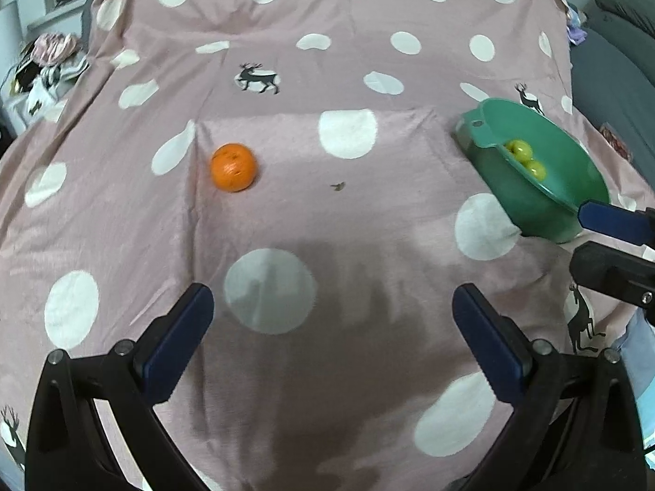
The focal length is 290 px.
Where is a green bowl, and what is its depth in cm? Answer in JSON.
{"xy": [564, 151], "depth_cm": 31.2}
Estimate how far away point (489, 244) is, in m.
0.23
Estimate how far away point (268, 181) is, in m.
0.26
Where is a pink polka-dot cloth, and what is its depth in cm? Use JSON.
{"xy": [335, 226], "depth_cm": 24.6}
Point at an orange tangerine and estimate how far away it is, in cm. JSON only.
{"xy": [233, 166], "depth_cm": 23.1}
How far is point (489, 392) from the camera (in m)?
0.14
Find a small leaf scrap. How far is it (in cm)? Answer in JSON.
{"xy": [337, 186], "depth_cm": 27.2}
